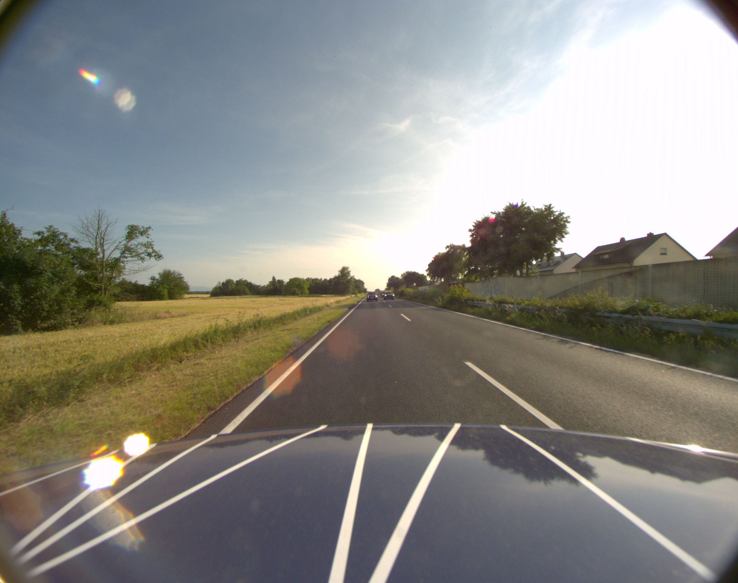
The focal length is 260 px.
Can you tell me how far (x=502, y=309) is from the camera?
1418 centimetres

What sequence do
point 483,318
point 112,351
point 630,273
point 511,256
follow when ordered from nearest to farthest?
point 112,351 < point 483,318 < point 630,273 < point 511,256

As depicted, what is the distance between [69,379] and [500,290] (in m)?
42.8

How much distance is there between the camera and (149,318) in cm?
2334

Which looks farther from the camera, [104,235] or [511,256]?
[511,256]

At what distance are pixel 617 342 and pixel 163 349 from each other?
1348 cm

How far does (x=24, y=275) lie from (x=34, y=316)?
2.44m

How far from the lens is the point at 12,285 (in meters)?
14.9

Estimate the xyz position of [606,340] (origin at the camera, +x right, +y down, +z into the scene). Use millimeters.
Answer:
(6505, 1261, 7131)

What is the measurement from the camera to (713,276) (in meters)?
14.8

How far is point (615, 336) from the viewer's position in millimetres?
7529

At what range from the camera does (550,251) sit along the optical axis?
126 feet

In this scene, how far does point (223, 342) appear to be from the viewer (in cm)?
1183

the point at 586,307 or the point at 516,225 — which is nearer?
the point at 586,307

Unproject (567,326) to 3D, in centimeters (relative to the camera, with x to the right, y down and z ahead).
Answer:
(679, 111, 892)

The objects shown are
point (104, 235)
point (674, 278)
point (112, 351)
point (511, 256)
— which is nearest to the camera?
point (112, 351)

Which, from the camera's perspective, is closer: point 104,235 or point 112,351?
point 112,351

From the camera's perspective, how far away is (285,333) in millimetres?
12041

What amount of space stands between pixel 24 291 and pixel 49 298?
1.07 metres

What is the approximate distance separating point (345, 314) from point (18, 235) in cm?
1945

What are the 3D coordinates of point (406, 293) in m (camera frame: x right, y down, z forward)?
(7.34, -0.27, 52.44)

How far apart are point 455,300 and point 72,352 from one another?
21.6m

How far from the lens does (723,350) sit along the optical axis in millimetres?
5216
